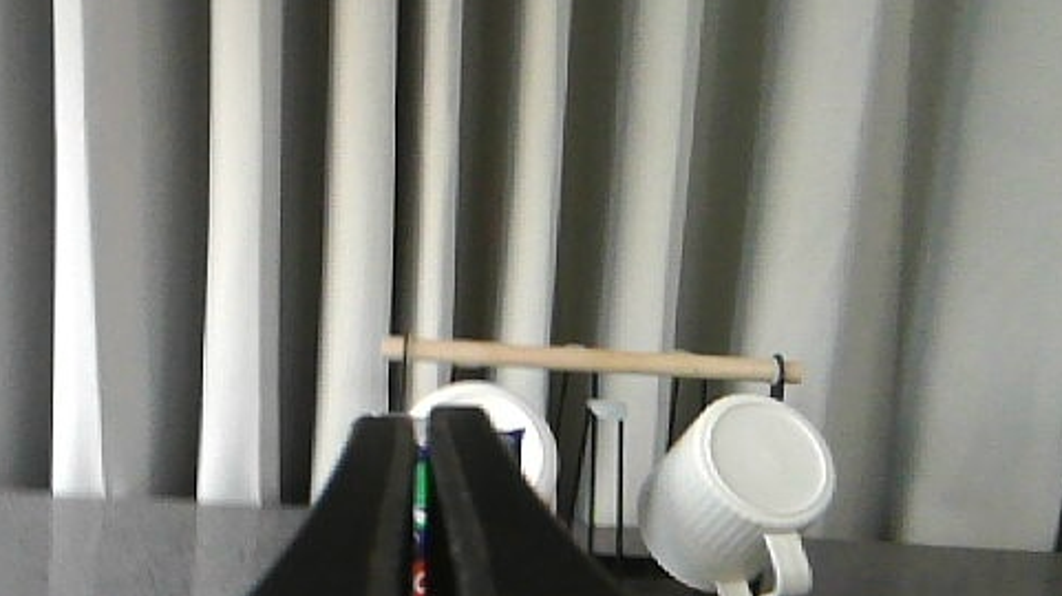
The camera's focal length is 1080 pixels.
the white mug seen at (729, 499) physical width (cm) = 12
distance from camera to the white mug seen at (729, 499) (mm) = 556
